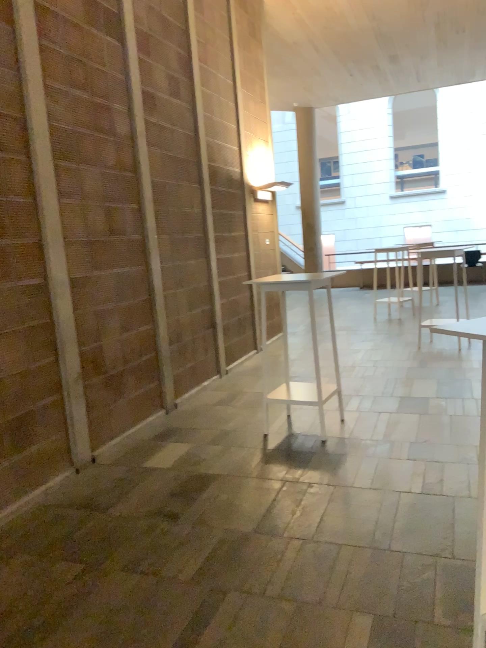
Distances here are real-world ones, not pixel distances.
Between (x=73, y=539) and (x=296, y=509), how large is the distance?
1183mm

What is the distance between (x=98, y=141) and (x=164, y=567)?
3.00 meters

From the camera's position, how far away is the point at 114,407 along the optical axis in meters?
4.14

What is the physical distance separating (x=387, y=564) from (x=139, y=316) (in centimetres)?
286

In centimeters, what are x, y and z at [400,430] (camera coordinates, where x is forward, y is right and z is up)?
(396, 114, -79)

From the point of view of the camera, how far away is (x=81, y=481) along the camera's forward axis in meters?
3.48

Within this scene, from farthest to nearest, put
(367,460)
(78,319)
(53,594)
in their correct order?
(78,319), (367,460), (53,594)

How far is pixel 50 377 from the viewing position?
136 inches

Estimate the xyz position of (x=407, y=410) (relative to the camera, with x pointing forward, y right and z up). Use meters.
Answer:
(4.37, 1.32, -0.71)

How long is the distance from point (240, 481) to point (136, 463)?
2.71 ft

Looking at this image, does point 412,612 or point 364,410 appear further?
point 364,410

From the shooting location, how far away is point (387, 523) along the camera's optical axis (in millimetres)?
2721

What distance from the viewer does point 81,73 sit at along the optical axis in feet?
12.6

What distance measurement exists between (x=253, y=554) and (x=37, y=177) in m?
2.53

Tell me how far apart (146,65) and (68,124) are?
1.49 meters

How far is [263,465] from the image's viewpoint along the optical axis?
11.6ft

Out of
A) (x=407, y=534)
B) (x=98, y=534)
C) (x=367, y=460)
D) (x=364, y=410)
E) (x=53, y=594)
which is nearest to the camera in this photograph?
(x=53, y=594)

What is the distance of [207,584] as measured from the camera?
235 cm

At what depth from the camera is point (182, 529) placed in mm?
2824

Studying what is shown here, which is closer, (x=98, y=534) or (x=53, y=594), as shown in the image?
(x=53, y=594)

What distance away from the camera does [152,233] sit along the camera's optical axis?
4.70m

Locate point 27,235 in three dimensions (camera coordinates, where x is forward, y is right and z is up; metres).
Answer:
(3.30, -1.32, 0.53)
